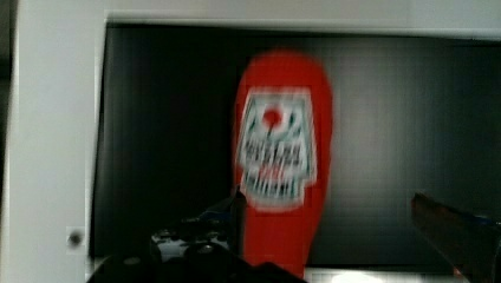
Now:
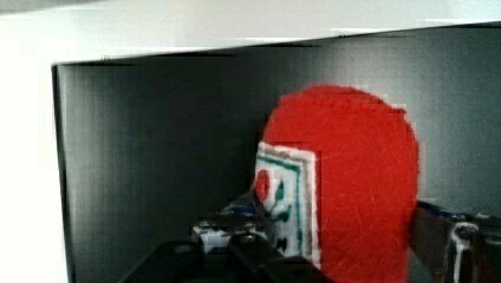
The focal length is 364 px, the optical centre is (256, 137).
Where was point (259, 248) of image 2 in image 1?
on the gripper
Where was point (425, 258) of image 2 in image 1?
on the gripper
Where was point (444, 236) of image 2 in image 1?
on the gripper
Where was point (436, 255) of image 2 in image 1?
on the gripper
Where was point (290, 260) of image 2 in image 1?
on the gripper
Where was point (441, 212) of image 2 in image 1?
on the gripper
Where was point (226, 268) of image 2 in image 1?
on the gripper
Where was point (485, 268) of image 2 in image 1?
on the gripper
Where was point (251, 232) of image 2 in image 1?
on the gripper
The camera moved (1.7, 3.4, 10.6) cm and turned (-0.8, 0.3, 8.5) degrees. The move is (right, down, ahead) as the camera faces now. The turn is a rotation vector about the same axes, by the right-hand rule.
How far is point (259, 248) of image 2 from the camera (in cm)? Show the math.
Same point in image 1: it moves with the camera, so can't triangulate
Estimated depth ~ 10.5 cm
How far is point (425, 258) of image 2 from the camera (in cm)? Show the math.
Same point in image 1: it moves with the camera, so can't triangulate
Estimated depth ~ 13.9 cm
